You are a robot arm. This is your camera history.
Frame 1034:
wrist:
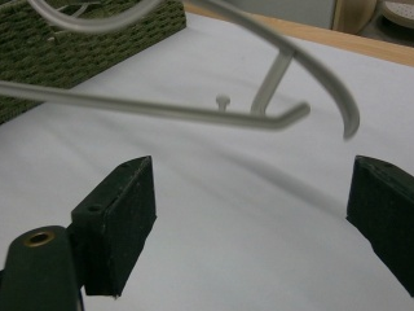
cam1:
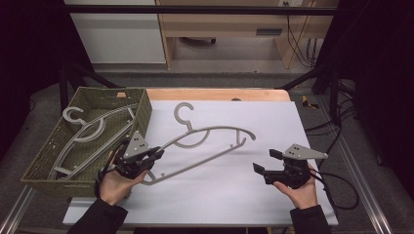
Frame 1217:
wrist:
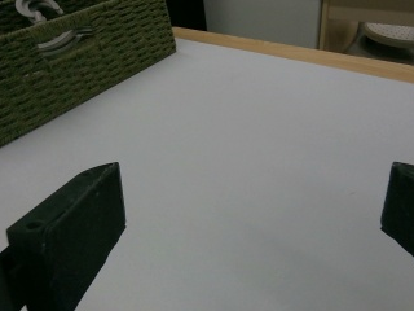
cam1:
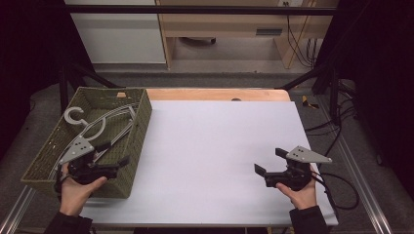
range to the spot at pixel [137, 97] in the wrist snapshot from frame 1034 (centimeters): 39
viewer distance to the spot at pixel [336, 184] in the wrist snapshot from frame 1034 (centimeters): 25
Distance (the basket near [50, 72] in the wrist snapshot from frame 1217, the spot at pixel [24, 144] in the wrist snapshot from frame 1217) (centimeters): 11
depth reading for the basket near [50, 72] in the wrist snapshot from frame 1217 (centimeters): 41
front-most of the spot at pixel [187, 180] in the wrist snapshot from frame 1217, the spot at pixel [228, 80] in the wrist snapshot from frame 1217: spot at pixel [187, 180] in the wrist snapshot from frame 1217
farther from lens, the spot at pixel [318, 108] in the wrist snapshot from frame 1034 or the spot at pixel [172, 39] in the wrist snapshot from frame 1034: spot at pixel [172, 39] in the wrist snapshot from frame 1034
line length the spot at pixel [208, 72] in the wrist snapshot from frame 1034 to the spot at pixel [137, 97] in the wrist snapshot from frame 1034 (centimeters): 11
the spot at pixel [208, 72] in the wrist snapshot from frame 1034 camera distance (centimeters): 41
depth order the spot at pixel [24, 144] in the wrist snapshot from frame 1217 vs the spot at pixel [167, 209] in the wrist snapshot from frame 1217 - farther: spot at pixel [24, 144] in the wrist snapshot from frame 1217
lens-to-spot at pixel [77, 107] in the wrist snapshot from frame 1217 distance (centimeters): 45
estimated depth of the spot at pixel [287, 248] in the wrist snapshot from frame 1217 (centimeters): 22
